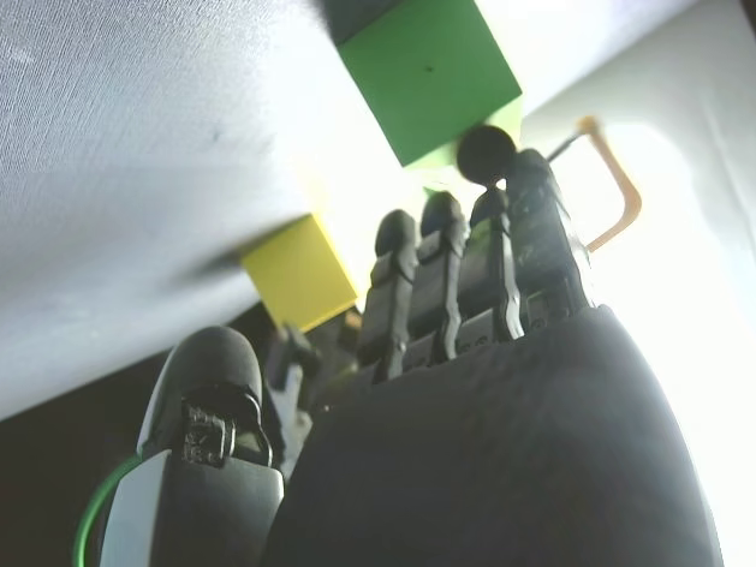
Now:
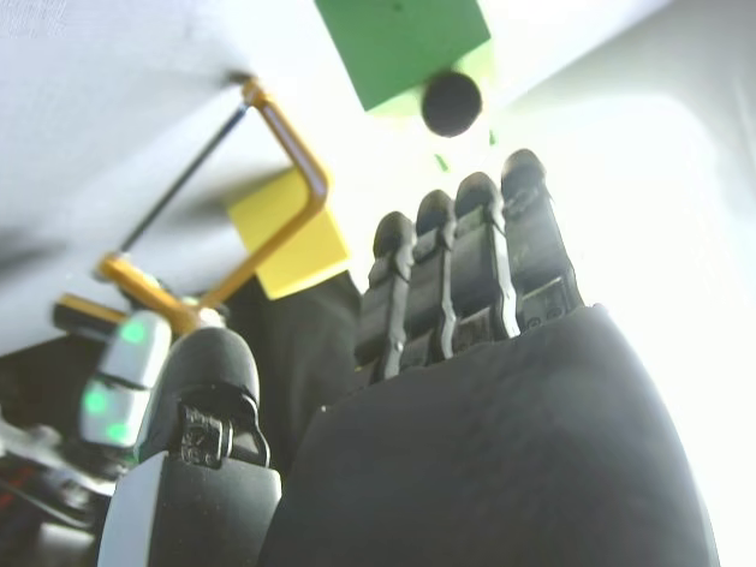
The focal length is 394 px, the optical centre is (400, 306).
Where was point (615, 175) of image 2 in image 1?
[602, 200]
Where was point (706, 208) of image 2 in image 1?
[690, 225]
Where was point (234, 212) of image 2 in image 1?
[247, 260]
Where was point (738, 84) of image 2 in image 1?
[709, 110]
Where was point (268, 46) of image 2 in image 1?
[284, 132]
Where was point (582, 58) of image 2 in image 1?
[561, 95]
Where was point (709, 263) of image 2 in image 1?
[699, 277]
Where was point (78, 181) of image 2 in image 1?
[112, 256]
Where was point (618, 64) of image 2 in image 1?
[595, 98]
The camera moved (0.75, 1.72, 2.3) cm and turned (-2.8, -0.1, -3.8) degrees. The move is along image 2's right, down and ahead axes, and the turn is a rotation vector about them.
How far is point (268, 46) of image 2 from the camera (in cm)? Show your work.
Match in image 1: (284, 132)
Lens distortion: small
With the camera's turn undone = (284, 132) rotated by (2.8, 0.1, 3.8) degrees = (295, 101)
Disparity in y = 101 − 46 = 55 px
Pixels from centre = 101 − 306 = -205 px
Depth = (focal length × move down − pixels from centre × move ahead) ÷ disparity = (394 × 1.72 − (-205) × 2.3) ÷ 55 = (677.68 − (-471.5)) ÷ 55 = 1149.18 ÷ 55 = 20.9 cm
